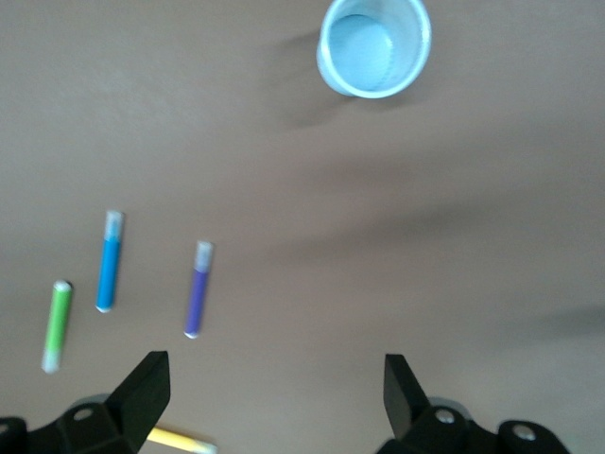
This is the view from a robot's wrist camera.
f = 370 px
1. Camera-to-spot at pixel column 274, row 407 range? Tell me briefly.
Looks like 52.9 cm.
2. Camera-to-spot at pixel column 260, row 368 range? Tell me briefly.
I'd say 50.8 cm.
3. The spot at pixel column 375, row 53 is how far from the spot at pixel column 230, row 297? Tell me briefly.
Around 33.7 cm, point to point.
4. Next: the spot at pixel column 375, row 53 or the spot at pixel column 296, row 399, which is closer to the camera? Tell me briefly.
That would be the spot at pixel column 375, row 53.
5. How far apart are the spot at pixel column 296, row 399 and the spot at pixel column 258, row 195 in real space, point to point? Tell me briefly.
Just about 30.3 cm.
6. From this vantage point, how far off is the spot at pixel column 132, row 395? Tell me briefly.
It's roughly 11.7 cm from the lens.
